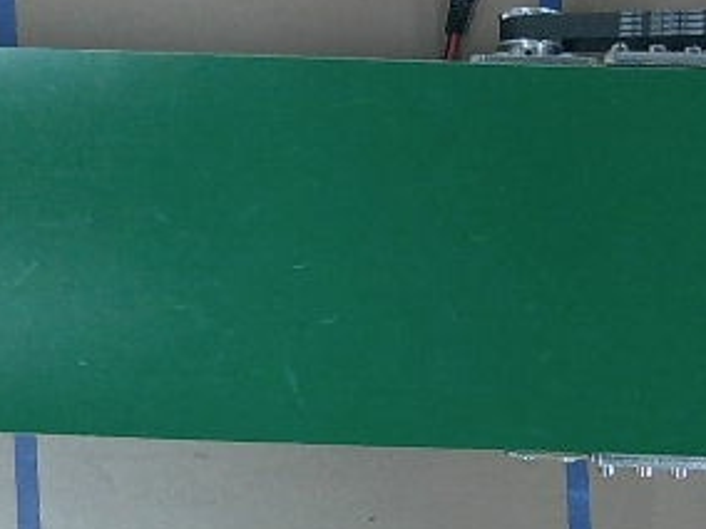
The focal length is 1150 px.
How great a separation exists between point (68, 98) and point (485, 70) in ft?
0.535

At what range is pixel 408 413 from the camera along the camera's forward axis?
445 mm

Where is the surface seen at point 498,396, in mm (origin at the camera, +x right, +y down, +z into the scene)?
(57, 51, 443)

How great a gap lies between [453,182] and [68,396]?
0.172 meters

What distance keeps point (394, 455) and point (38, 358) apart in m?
0.159

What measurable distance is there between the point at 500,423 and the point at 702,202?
117 mm

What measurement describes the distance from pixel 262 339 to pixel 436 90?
0.118m

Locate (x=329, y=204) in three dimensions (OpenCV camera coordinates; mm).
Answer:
(-9, -23, 450)

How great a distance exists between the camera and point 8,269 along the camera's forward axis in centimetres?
45.8

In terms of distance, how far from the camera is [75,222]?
1.499 ft

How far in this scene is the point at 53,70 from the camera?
459mm

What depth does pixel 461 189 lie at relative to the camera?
0.447 m

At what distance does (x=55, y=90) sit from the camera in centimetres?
45.9

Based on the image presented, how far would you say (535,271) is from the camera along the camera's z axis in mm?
444

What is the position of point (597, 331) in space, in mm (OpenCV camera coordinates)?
(95, 26, 442)

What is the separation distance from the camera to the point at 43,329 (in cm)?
45.6

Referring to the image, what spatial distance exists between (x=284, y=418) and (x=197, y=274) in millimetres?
66

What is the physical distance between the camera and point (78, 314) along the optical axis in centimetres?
45.6
